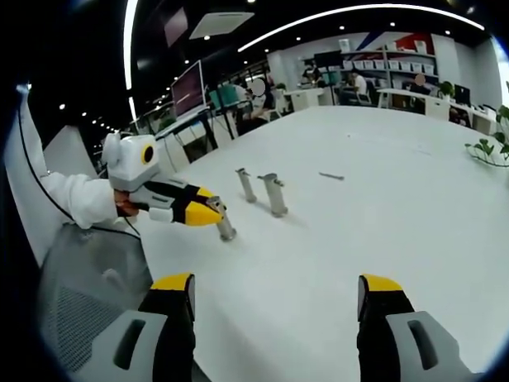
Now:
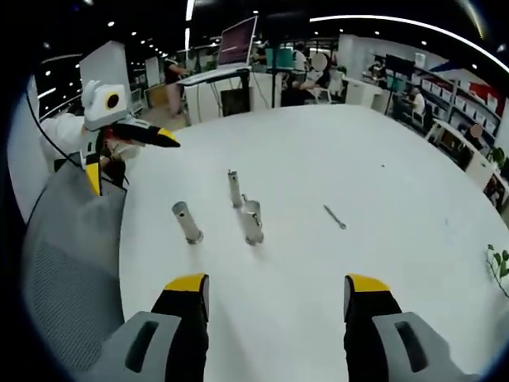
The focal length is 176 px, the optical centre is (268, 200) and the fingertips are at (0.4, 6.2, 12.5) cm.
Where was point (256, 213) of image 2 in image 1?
[274, 178]
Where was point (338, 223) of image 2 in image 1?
[336, 178]
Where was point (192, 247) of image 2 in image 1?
[231, 243]
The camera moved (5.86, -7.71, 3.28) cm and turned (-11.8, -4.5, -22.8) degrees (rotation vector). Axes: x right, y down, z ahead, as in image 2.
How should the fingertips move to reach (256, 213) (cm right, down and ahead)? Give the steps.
In image 1: (274, 178)
Lens distortion: small
Corrected for the turn = (274, 178) rotated by (11.8, 4.5, 22.8) degrees = (304, 147)
Shift in y = 147 - 213 = -66 px
Pixels from centre = 147 - 200 = -53 px
Depth = (focal length * move down - pixels from centre * move ahead) / shift = (176 * (-7.71) - (-53) * 3.28) / (-66) = (-1356.96 - (-173.84)) / (-66) = -1183.12 / (-66) = 17.9 cm
Right of the camera = (x - centre x) * depth / focal length = (256 - 268) * 17.9 / 176 = -1.2 cm
Down from the camera = (y - centre y) * depth / focal length = (213 - 200) * 17.9 / 176 = 1.3 cm
Offset = (right, down, depth) - fingertips = (-1.2, 1.3, 17.9) - (0.4, 6.2, 12.5) = (-1.6, -4.9, 5.4) cm
Between the fingers? no
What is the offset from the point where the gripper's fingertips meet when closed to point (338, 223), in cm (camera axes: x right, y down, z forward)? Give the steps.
In image 1: (336, 178)
Lens distortion: small
Corrected for the turn = (336, 178) rotated by (11.8, 4.5, 22.8) degrees = (366, 173)
Shift in y = 173 - 223 = -50 px
Pixels from centre = 173 - 200 = -27 px
Depth = (focal length * move down - pixels from centre * move ahead) / shift = (176 * (-7.71) - (-27) * 3.28) / (-50) = (-1356.96 - (-88.56)) / (-50) = -1268.4 / (-50) = 25.4 cm
Right of the camera ~ 10.8 cm
Down from the camera ~ 3.5 cm
Offset = (right, down, depth) - fingertips = (10.8, 3.5, 25.4) - (0.4, 6.2, 12.5) = (10.4, -2.7, 12.9) cm
Between the fingers? no
